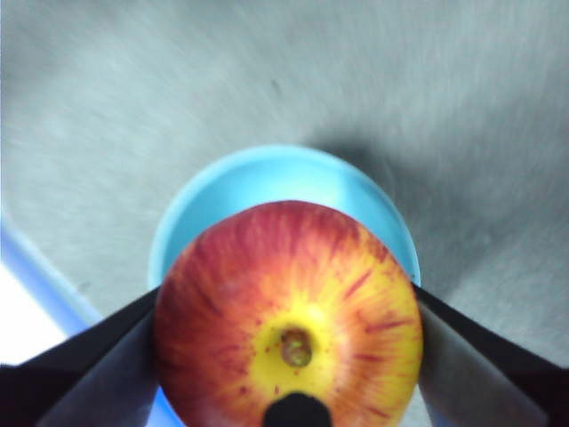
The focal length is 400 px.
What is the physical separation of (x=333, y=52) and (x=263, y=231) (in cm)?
16.9

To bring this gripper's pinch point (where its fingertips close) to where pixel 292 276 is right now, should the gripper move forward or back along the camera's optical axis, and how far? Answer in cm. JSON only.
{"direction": "back", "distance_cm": 4.4}

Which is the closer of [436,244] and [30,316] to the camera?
[436,244]

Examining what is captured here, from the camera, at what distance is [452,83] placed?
0.714 ft

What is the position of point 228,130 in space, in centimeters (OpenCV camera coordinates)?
(-3.9, -5.0, 24.3)

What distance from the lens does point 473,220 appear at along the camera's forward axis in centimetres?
21.5

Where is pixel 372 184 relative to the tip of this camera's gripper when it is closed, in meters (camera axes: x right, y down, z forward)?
(0.035, -0.038, 0.040)

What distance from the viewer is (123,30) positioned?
0.845 ft

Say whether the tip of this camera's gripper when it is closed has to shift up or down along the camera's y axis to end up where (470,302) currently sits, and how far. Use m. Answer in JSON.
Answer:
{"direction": "down", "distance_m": 0.022}

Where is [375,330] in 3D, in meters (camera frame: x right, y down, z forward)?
(0.019, 0.027, 0.092)

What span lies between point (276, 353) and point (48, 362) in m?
0.045

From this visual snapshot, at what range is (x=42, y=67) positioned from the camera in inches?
10.61

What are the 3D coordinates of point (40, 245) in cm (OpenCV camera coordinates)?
(-16.8, 2.3, 27.0)

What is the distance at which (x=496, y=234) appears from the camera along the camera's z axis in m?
0.213

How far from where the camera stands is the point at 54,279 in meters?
0.267

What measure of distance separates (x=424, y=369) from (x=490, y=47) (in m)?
0.180

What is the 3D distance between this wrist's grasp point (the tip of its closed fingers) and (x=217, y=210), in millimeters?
85

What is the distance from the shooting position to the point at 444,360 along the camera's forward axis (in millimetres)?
100

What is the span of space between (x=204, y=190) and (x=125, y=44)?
13.5cm

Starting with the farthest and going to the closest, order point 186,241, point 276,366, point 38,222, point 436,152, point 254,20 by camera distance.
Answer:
point 38,222, point 254,20, point 436,152, point 186,241, point 276,366

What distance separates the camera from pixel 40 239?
0.270m

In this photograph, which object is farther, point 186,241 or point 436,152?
point 436,152

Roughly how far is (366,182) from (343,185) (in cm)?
1.8

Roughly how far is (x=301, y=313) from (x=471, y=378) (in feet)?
0.132

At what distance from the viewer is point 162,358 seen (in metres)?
0.095

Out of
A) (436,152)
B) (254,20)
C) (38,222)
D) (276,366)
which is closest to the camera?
(276,366)
